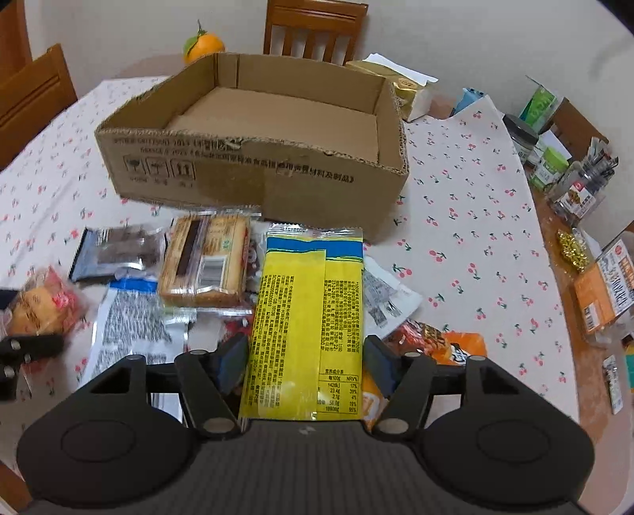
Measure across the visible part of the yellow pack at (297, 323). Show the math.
True size ≈ 5.6 cm
Opposite edges: (254, 322), (362, 326)
Size in the image = sqrt((362 - 254)^2 + (326 - 322)^2) = 108 px
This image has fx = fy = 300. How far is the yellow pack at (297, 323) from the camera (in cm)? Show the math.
Distance from the camera = focal length * true size / size in the image = 300 * 5.6 / 108 = 15.6 cm
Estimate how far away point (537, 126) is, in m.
0.80
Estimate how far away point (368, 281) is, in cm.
20.5
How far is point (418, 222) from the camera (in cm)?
27.1
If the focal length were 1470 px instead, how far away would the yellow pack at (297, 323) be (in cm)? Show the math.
Distance from the camera = focal length * true size / size in the image = 1470 * 5.6 / 108 = 76.2 cm
